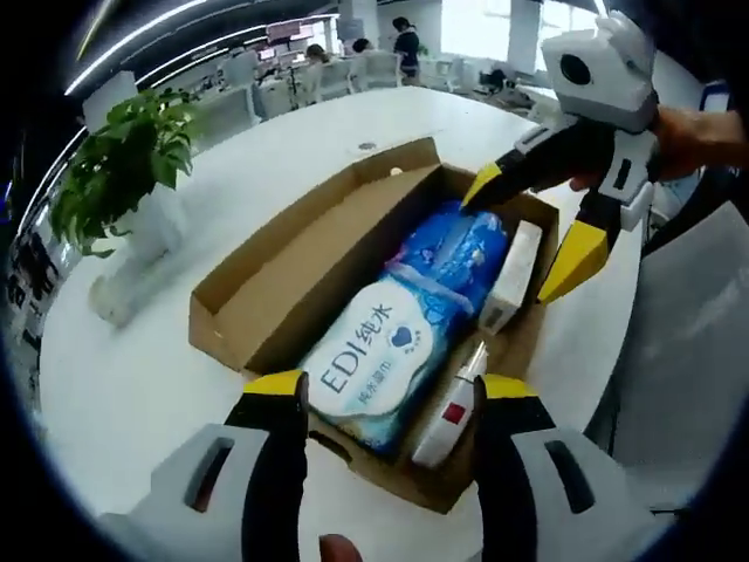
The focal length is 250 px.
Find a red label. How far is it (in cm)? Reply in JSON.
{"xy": [451, 410], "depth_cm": 16.8}
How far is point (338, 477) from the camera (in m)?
0.16
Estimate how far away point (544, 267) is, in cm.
19.7
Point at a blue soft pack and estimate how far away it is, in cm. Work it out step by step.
Position in the image: (462, 252)
Edge pixels: (363, 289), (453, 345)
Apparent size = √((453 - 363)² + (345 - 289)²) = 106 px
Real size ≈ 8.8 cm
Distance = focal length · real size / apparent size = 250 · 8.8 / 106 = 20.8 cm
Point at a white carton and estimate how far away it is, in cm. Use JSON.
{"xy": [515, 275], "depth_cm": 20.1}
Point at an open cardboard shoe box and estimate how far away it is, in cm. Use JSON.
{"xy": [252, 307], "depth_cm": 20.4}
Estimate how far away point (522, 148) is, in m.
0.15
